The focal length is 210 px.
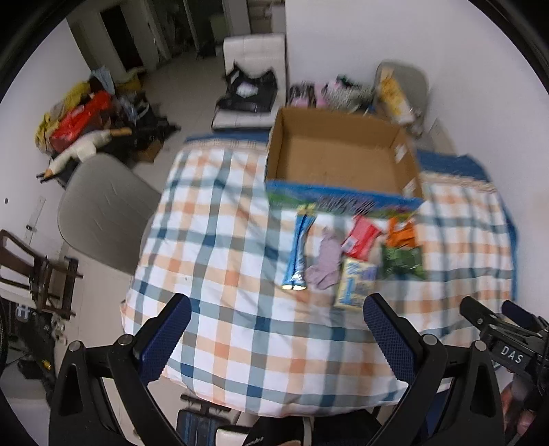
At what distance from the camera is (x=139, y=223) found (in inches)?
30.50

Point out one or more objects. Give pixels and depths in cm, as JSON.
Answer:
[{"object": "plaid cloth", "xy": [241, 260], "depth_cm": 41.3}, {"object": "red pack", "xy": [362, 237], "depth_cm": 40.5}, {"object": "green bag", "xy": [402, 263], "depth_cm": 36.8}, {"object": "orange pouch", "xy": [400, 233], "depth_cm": 39.3}, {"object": "white seat", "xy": [255, 53], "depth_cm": 93.5}, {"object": "grey chair", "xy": [102, 209], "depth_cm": 59.2}]

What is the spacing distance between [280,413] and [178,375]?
0.735 feet

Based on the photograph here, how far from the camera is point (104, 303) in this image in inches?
43.63

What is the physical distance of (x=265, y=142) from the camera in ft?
1.834

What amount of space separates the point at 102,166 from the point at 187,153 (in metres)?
0.384

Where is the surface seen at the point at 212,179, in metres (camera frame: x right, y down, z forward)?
(-0.160, -0.135, 0.506)

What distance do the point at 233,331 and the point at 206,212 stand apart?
0.270m

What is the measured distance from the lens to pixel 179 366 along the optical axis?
0.337m

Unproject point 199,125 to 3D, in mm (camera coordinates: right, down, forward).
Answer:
(-730, -1030, 1734)

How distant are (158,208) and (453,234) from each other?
79.9 cm

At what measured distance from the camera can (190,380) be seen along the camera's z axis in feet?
1.083

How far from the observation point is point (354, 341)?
1.142 ft

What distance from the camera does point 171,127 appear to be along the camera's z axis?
1639mm

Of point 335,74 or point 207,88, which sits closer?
point 335,74

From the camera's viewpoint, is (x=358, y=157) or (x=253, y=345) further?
(x=358, y=157)

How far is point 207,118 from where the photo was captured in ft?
5.788

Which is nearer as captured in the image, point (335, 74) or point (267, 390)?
point (267, 390)
